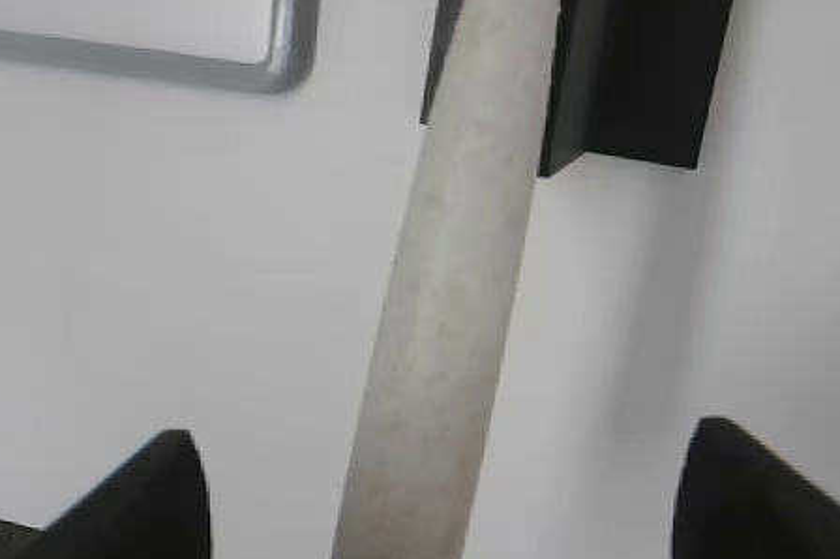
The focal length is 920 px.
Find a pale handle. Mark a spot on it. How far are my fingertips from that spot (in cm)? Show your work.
Where the fingertips would meet: at (445, 500), depth ~ 12.1 cm
Pale handle: at (439, 304), depth ~ 12.5 cm
Forward = object depth - fingertip depth = 12.5 - 12.1 = 0.4 cm
Right of the fingertips ~ -0.1 cm
Down from the fingertips ~ -2.6 cm
Straight-line distance = sqrt(forward**2 + right**2 + down**2) = sqrt(0.4**2 + (-0.1)**2 + (-2.6)**2) = 2.6 cm
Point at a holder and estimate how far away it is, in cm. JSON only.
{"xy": [645, 23], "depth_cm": 24.0}
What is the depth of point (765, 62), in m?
0.240
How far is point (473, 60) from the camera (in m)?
0.121
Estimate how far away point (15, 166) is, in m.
0.292
